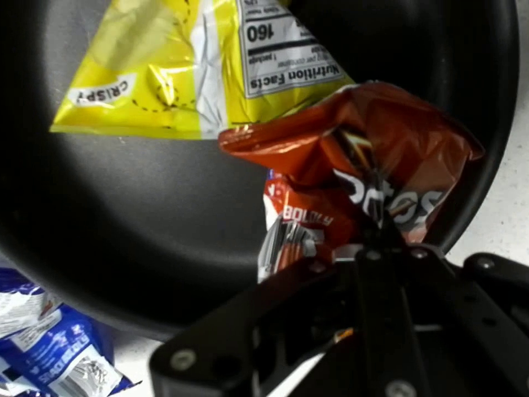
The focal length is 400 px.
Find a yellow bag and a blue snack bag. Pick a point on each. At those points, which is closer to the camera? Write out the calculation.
Yellow bag: pixel (199, 66), depth ~ 15.3 cm
Blue snack bag: pixel (21, 339), depth ~ 27.1 cm
Depths: 15.3 < 27.1
Answer: yellow bag
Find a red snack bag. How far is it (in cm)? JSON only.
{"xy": [368, 155], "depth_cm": 14.7}
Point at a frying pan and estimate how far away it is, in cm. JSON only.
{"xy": [121, 216], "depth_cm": 26.4}
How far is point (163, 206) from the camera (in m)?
0.266
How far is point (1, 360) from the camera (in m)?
0.259
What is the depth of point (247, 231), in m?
0.274
